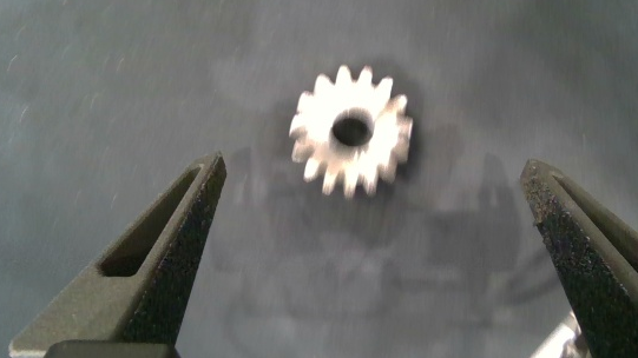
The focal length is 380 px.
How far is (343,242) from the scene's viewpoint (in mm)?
166

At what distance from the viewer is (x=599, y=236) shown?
8.4cm

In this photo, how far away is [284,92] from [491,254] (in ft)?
0.377

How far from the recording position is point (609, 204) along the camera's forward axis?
164 mm

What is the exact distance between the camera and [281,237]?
165 millimetres

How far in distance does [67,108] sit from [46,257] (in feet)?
0.206

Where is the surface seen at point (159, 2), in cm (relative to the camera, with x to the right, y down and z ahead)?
(-6.0, -6.7, 14.9)

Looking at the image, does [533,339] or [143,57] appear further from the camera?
[533,339]

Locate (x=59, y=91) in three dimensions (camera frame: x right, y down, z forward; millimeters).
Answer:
(-101, -34, 154)

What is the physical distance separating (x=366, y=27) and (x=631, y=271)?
0.119 metres

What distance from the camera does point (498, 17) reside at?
0.150 meters

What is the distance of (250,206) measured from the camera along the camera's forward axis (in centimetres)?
16.2

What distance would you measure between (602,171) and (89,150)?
21.8 cm

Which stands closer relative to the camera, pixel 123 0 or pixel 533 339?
pixel 123 0

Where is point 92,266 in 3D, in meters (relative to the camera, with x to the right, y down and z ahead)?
(-0.046, 0.018, 0.080)

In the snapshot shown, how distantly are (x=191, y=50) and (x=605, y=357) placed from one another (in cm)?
16.1

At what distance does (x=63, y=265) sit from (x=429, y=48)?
0.177 m

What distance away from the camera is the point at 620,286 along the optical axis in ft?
0.239

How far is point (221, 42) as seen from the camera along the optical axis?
15.1 cm

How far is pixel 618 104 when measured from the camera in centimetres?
15.6
